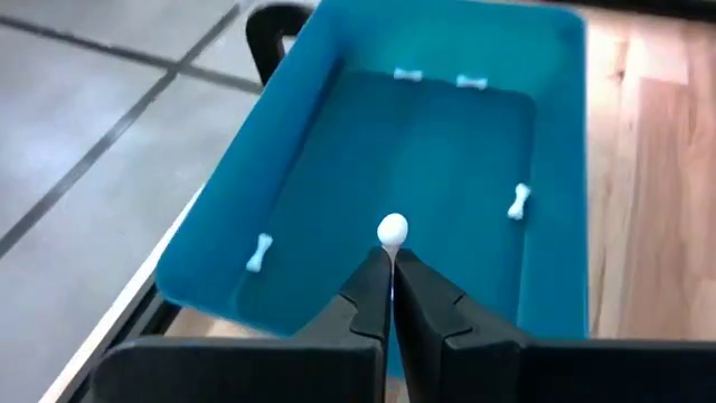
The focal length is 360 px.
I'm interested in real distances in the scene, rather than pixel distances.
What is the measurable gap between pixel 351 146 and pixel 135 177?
145.3cm

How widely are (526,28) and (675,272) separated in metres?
0.184

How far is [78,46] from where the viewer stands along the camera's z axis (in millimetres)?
1964

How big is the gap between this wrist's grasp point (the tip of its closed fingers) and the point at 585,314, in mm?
93

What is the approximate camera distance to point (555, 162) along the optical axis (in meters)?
0.221

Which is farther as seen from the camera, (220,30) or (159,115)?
(220,30)

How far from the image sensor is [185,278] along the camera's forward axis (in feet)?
0.585

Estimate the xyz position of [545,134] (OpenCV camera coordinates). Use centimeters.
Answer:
(12.9, -4.8, 25.1)

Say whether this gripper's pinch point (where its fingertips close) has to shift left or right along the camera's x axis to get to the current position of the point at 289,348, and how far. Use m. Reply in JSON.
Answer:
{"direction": "left", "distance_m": 0.017}

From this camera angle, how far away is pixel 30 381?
1.064 meters

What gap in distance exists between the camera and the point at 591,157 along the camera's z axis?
0.848 ft

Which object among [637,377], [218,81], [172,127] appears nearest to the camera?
[637,377]

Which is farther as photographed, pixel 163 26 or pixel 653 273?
pixel 163 26

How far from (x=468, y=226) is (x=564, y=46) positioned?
143 millimetres

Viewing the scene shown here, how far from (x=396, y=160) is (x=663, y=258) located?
0.583ft

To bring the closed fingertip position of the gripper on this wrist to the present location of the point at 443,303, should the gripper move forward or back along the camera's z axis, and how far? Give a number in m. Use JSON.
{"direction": "back", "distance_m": 0.039}

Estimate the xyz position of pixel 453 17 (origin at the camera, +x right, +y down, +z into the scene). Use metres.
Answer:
(0.069, -0.139, 0.268)

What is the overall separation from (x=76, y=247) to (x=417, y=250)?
150.1cm

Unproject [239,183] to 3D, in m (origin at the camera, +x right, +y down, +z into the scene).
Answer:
(-0.072, -0.013, 0.218)

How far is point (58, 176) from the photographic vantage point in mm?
1476

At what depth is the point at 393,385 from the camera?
193mm

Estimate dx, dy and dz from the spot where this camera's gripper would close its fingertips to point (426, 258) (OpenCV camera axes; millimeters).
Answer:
(32, 15, 119)

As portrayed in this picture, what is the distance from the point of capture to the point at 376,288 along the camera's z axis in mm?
77

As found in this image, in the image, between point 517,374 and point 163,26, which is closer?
point 517,374

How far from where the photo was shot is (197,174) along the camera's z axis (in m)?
1.410

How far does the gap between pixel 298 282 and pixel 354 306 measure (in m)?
0.165

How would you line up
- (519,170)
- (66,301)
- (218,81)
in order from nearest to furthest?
(519,170) → (66,301) → (218,81)
